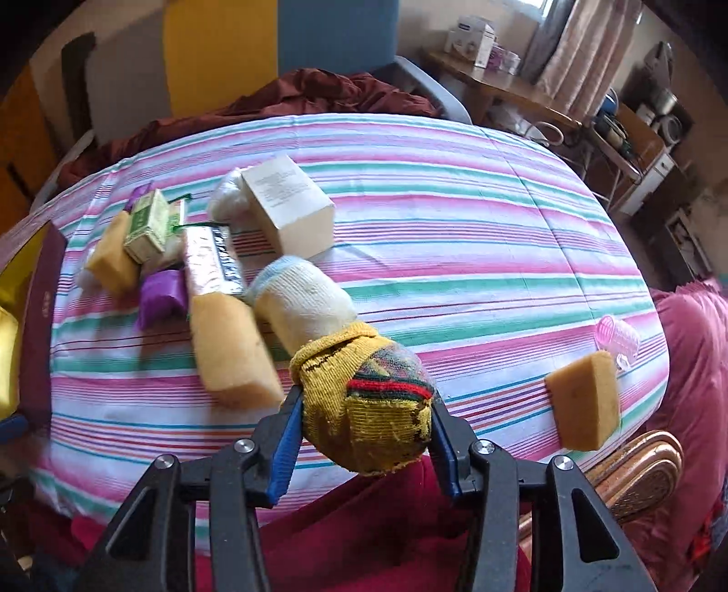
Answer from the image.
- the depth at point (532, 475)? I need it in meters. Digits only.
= 0.065
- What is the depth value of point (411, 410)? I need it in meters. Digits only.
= 0.095
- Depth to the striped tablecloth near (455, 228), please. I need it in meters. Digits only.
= 0.275
